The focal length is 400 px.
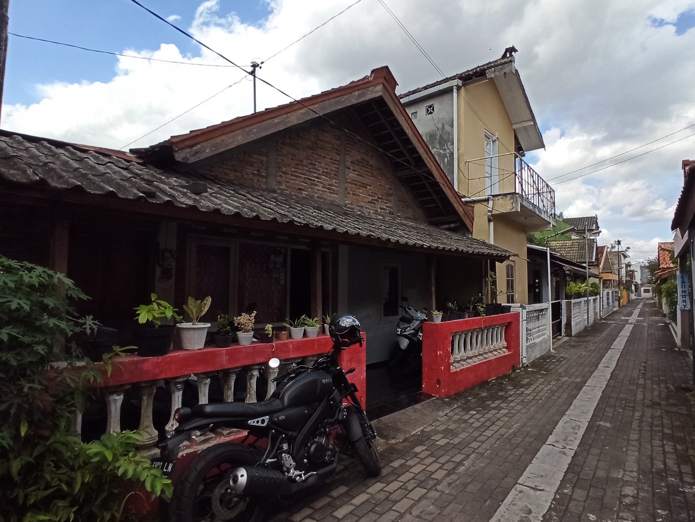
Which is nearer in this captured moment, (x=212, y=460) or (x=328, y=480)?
(x=212, y=460)

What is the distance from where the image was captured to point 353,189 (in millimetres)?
7901

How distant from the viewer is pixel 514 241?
11.9 m

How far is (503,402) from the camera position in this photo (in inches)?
250

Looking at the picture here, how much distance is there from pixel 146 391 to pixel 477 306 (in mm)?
6707

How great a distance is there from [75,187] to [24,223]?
2050 millimetres

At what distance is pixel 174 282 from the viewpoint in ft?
18.0

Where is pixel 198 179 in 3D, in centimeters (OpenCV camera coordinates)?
(-188, -105, 541)

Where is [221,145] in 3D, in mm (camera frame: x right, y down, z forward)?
(-1606, -1491, 5412)

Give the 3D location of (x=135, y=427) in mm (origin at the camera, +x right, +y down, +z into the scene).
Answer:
(-1825, 1449, 3718)

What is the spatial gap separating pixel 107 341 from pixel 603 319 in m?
27.0

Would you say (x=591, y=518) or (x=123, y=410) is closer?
(x=591, y=518)

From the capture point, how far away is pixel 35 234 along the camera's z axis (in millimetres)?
4531

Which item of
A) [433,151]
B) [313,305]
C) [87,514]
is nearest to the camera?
[87,514]

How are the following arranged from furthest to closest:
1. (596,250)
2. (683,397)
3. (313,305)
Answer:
(596,250), (683,397), (313,305)

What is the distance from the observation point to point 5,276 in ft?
8.03

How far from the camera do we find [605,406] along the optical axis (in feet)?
20.2

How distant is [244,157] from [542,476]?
555 centimetres

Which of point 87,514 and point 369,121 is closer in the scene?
point 87,514

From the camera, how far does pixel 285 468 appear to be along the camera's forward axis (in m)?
3.09

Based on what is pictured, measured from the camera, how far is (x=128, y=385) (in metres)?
3.04

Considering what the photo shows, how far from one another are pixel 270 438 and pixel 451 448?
2.37 metres

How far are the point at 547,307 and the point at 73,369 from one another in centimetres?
1130
